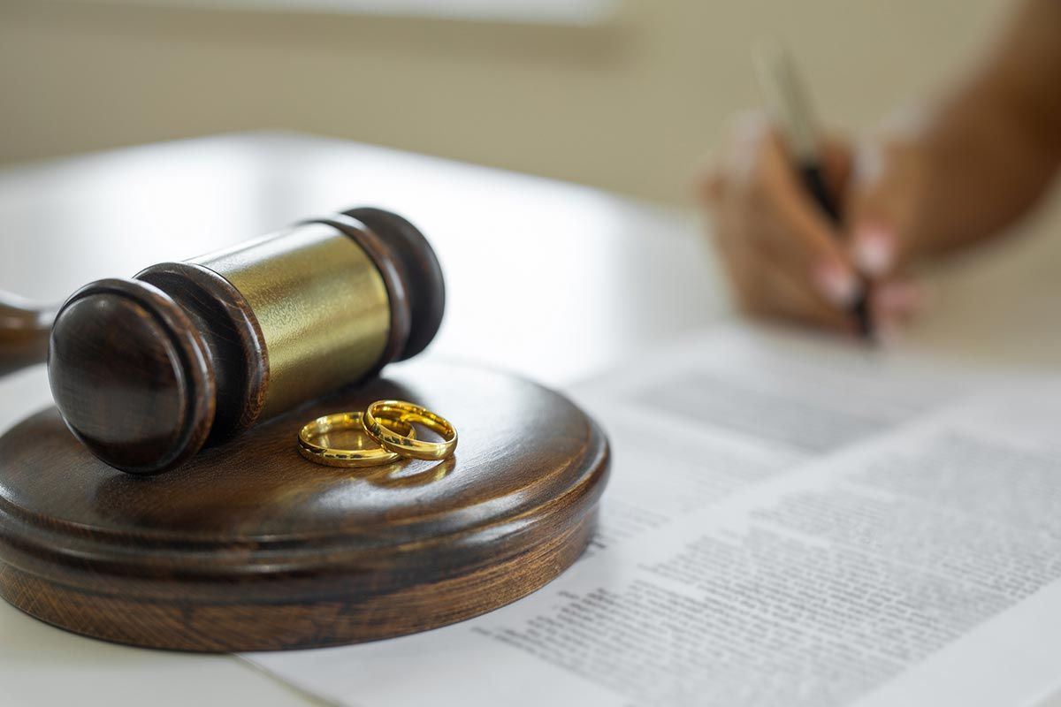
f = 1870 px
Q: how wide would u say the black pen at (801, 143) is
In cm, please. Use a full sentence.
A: The black pen at (801, 143) is approximately 1.2 cm in width.
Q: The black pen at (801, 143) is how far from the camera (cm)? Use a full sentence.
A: The black pen at (801, 143) lies at roughly 75.5 cm from the camera.
